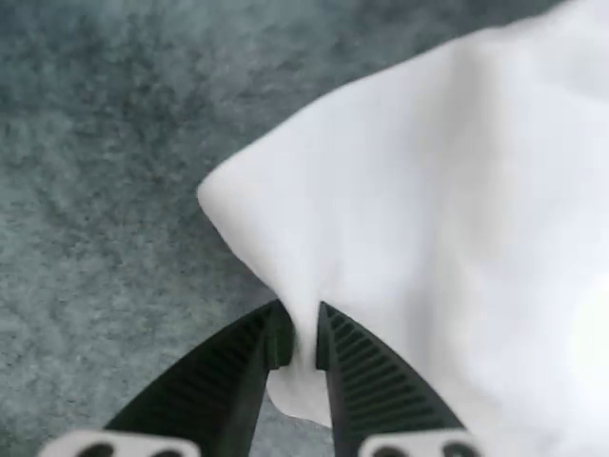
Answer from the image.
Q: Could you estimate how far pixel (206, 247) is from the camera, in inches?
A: approx. 5.1 in
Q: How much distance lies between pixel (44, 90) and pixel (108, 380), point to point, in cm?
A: approx. 10.1 cm
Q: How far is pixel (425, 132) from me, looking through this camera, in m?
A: approx. 0.112 m
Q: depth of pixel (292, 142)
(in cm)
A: approx. 11.2 cm
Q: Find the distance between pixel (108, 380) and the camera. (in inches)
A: approx. 6.1 in
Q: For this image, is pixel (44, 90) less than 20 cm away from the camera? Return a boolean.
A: true
